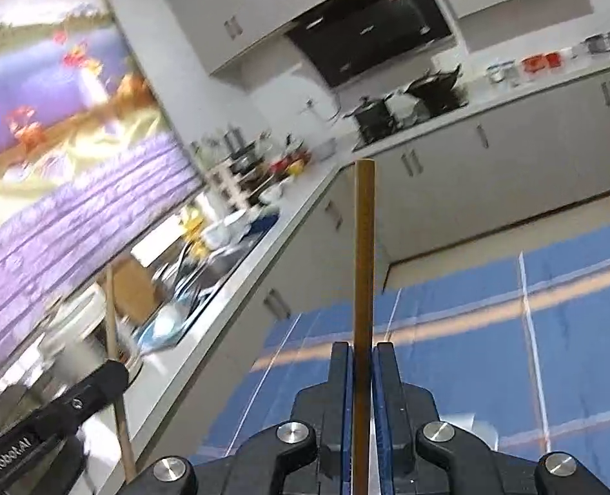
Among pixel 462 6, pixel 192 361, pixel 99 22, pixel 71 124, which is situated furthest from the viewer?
pixel 462 6

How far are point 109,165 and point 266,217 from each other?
747 millimetres

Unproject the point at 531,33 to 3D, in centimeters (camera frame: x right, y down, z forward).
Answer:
(135.5, -134.7, 189.7)

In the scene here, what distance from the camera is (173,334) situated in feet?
3.888

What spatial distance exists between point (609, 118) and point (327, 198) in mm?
1580

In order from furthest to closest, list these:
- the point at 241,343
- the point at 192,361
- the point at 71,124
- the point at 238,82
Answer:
the point at 238,82 → the point at 71,124 → the point at 241,343 → the point at 192,361

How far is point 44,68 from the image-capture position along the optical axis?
132.5 cm

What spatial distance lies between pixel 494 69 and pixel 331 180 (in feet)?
4.134

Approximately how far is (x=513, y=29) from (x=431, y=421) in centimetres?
262.5

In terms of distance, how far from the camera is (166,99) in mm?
1985

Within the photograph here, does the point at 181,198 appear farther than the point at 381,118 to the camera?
No

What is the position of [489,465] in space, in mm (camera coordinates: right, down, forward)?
(35, 43, 63)

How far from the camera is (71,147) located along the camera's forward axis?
55.26 inches

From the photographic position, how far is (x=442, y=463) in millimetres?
70

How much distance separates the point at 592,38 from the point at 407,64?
3.997ft

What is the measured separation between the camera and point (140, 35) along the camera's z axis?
6.225 ft

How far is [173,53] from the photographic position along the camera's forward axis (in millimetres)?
2125

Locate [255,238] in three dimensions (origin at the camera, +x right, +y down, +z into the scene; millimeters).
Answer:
(-206, -39, 1645)

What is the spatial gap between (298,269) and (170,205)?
0.734m

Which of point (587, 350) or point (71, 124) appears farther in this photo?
point (71, 124)

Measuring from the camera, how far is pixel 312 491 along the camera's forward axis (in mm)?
66

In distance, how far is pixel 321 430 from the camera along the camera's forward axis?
0.082m
